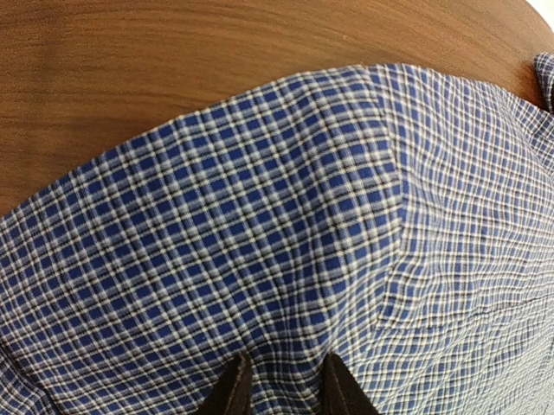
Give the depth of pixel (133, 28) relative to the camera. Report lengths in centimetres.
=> 7.9
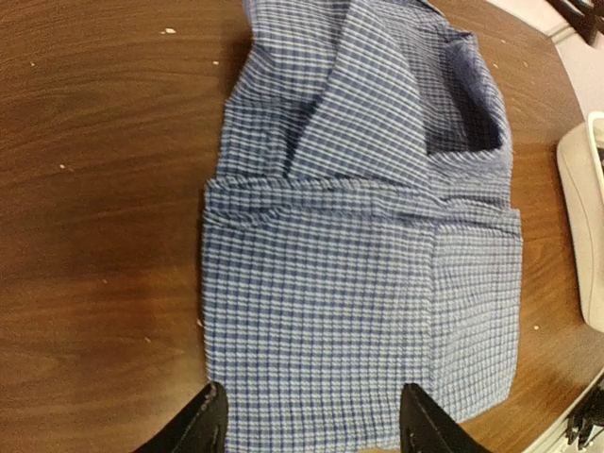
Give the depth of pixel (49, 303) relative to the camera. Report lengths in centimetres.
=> 16.6
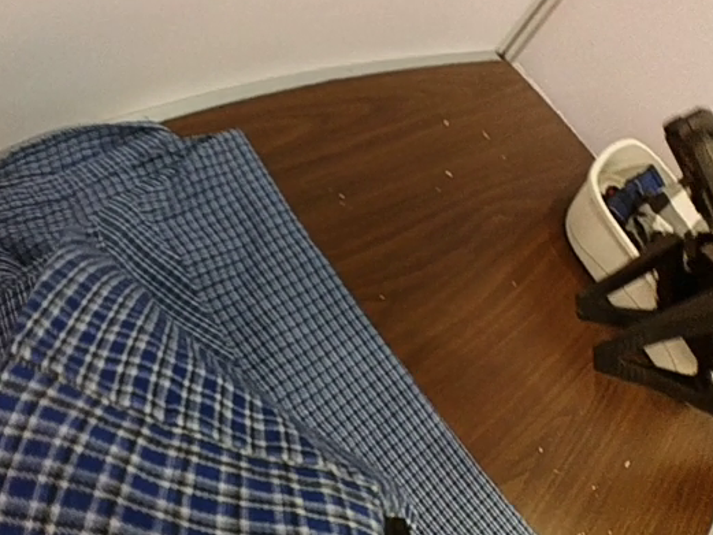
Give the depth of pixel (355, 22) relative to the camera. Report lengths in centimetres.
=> 47.6
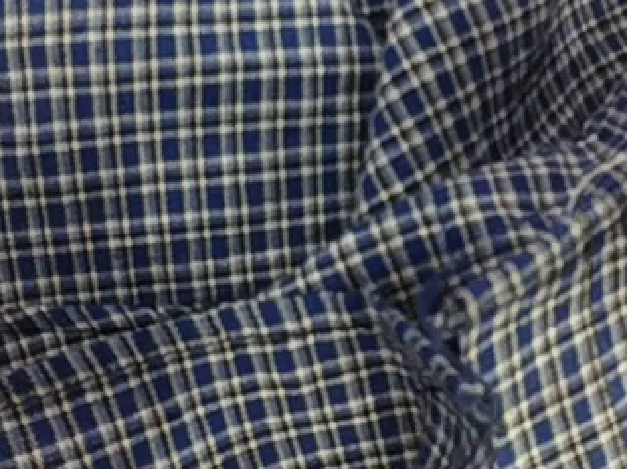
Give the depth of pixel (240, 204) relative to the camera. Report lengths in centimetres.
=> 12.0
